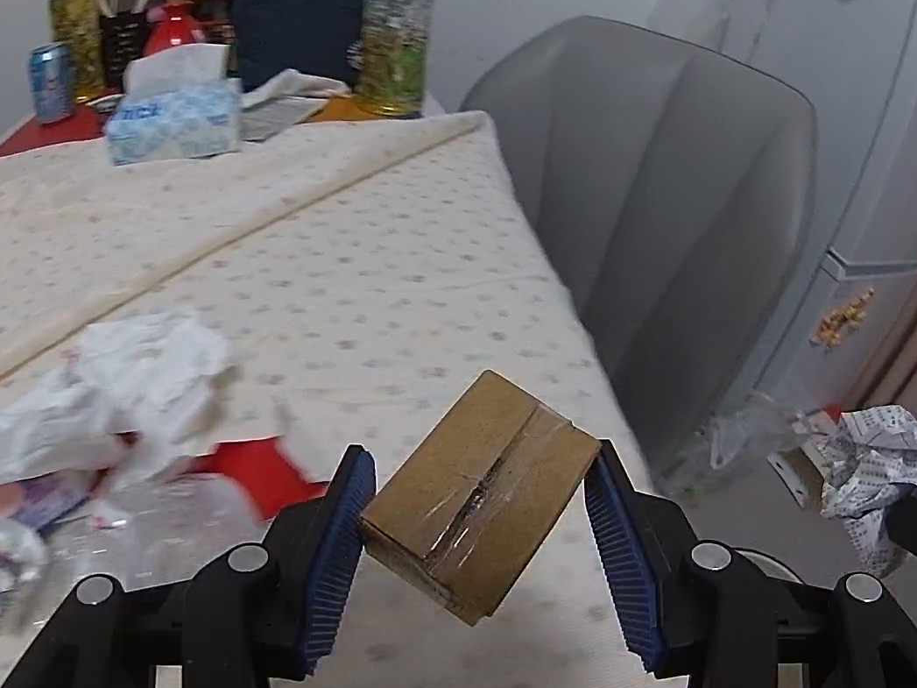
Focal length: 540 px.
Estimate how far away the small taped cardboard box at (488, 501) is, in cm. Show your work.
Actual span ≈ 3.2 cm
Endpoints: (416, 450), (543, 540)
Span in the image = √((543 - 416)² + (540 - 450)²) = 156 px
Distance from the camera = focal length · actual span / span in the image = 540 · 3.2 / 156 = 11.1 cm
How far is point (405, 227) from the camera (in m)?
0.41
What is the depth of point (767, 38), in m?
0.92
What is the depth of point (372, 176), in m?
0.48
